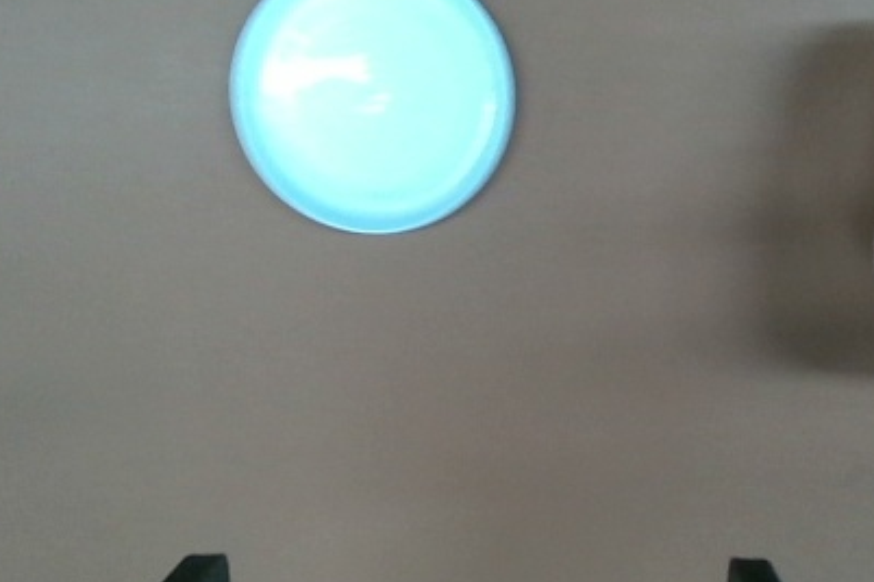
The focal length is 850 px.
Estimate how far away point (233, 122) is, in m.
0.581
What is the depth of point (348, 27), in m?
0.566
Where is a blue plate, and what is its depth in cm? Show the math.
Pixel: (372, 77)
Edges: (231, 93), (514, 93)
Size in the image = 514 - 231 = 283 px
Physical size ≈ 19.0 cm
Depth = focal length * physical size / size in the image = 850 * 19.0 / 283 = 57.1 cm
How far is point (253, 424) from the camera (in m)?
0.621
